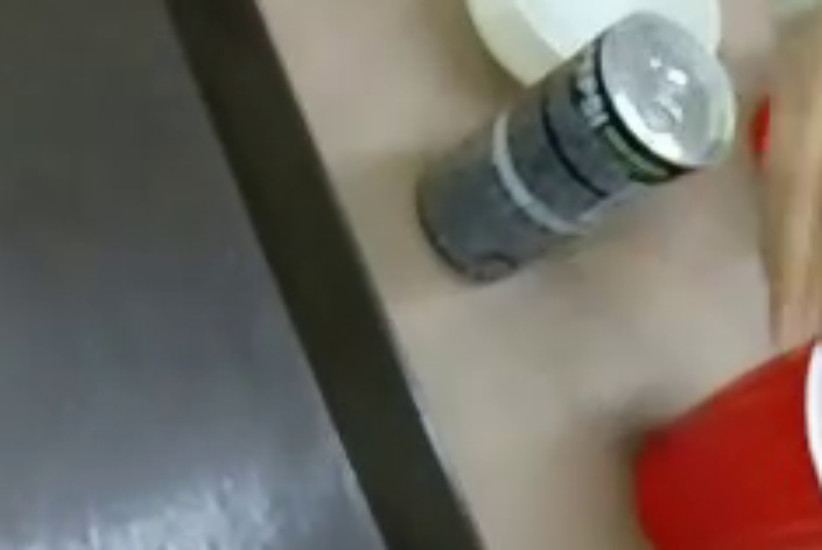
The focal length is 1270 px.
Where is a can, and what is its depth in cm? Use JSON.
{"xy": [634, 113], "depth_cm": 36.2}
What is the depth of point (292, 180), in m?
0.393
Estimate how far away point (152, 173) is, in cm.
38.3
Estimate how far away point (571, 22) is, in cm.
44.9
